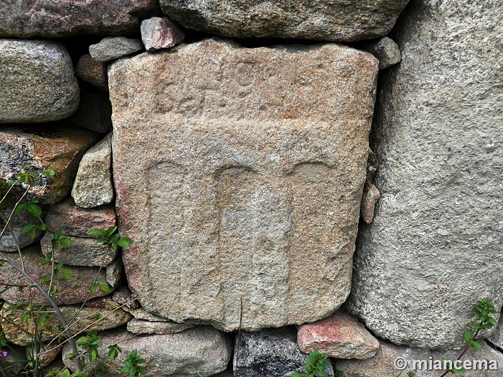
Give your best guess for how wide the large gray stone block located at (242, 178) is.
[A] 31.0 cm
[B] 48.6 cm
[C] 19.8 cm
B
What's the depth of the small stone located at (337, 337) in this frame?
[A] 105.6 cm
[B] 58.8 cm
A
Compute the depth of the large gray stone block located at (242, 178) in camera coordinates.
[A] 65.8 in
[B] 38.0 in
B
